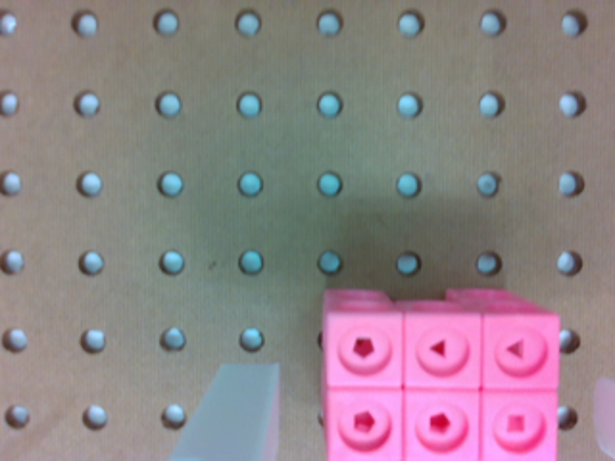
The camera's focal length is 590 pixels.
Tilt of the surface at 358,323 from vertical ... 84 degrees
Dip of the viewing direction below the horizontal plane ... 87 degrees
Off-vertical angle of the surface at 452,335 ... 74 degrees
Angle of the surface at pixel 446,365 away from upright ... 70 degrees
